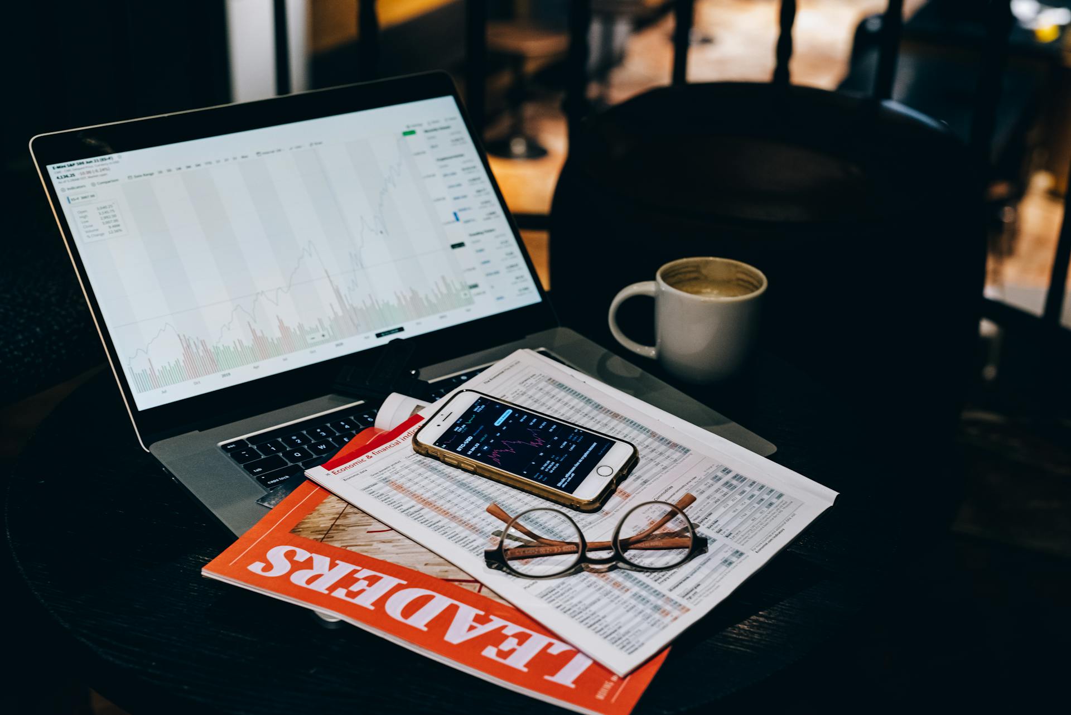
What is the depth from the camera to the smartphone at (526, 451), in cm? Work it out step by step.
Edge pixels: (429, 418), (621, 482)
Real span parallel to the image plane ~ 15.2 cm
Span in the image = sqrt((621 - 429)**2 + (482 - 418)**2) = 202 px
Focal length ~ 980 px
Depth = focal length * real span / span in the image = 980 * 15.2 / 202 = 73.7 cm
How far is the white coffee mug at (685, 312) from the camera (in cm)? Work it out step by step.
Edge pixels: (607, 319), (756, 319)
Real span parallel to the image plane ~ 13.7 cm
Span in the image = 756 - 607 = 149 px
Depth = focal length * real span / span in the image = 980 * 13.7 / 149 = 90.1 cm
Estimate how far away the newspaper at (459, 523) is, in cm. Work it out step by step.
Edge pixels: (310, 470), (834, 500)
Real span parallel to the image plane ~ 36.8 cm
Span in the image = sqrt((834 - 310)**2 + (500 - 470)**2) = 525 px
Depth = focal length * real span / span in the image = 980 * 36.8 / 525 = 68.7 cm
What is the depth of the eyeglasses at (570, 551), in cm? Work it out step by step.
Edge pixels: (484, 554), (706, 540)
Real span parallel to the image plane ~ 14.7 cm
Span in the image = sqrt((706 - 484)**2 + (554 - 540)**2) = 222 px
Depth = focal length * real span / span in the image = 980 * 14.7 / 222 = 64.9 cm
